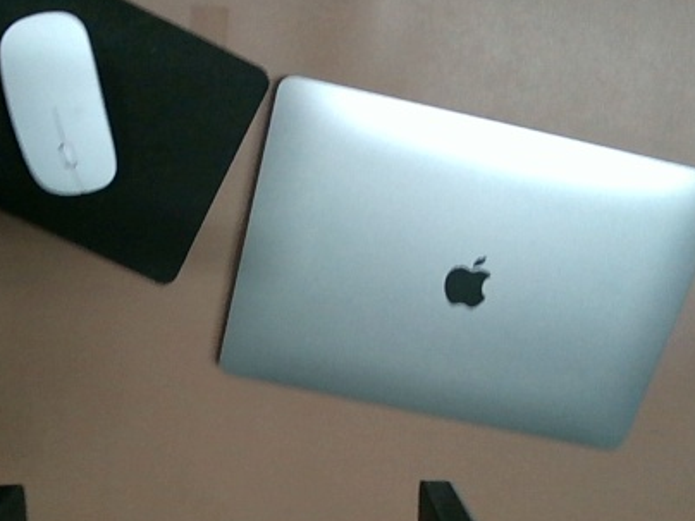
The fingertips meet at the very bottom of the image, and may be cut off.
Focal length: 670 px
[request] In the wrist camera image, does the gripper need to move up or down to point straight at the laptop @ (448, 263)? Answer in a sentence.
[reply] To aim directly at the laptop @ (448, 263), the end effector must shift, in its own camera frame, up.
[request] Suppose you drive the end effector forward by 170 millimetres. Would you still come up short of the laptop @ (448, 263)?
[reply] yes
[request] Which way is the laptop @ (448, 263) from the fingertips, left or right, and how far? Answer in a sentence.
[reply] The lateral offset of the laptop @ (448, 263) from the gripper fingertips is 131 millimetres to the right.
